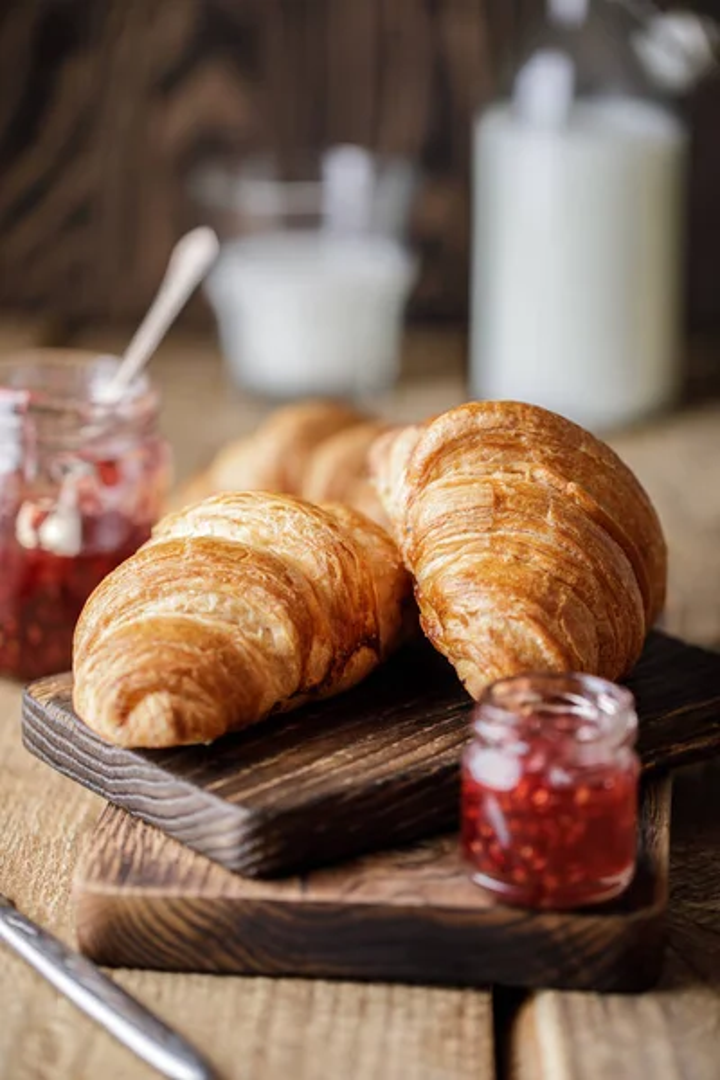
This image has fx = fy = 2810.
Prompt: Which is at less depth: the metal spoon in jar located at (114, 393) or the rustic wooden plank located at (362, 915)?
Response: rustic wooden plank

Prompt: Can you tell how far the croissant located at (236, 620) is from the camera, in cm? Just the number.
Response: 70.8

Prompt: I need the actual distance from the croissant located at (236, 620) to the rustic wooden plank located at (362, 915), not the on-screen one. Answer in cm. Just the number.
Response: 8.9

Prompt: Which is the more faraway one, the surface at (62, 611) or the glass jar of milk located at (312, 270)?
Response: glass jar of milk located at (312, 270)

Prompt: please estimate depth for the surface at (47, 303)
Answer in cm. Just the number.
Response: 139.9

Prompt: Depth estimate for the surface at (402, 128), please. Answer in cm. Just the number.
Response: 136.5

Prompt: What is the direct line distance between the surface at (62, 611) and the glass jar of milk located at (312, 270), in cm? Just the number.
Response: 39.0

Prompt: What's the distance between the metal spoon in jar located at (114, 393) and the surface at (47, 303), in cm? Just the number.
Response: 52.0

